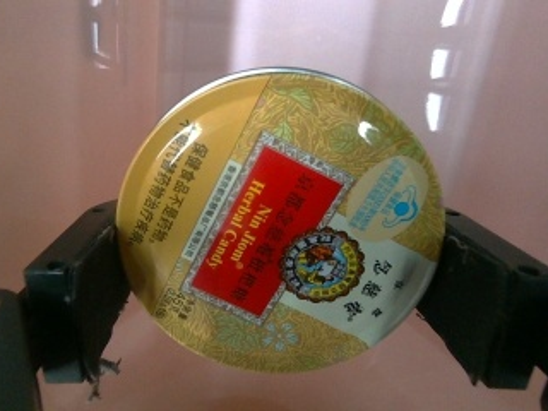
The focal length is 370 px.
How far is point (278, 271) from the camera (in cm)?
8.0
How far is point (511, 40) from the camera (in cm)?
16.0
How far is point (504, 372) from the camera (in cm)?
6.8
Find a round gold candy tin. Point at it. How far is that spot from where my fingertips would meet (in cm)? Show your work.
Where the fingertips would meet: at (260, 226), depth ≈ 11.2 cm
Round gold candy tin: at (279, 209), depth ≈ 7.6 cm
Forward = object depth - fingertip depth = 7.6 - 11.2 = -3.6 cm
Right of the fingertips ≈ 0.1 cm
Down from the fingertips ≈ -0.6 cm
Total distance = sqrt(forward^2 + right^2 + down^2) = sqrt((-3.6)^2 + 0.1^2 + (-0.6)^2) = 3.7 cm
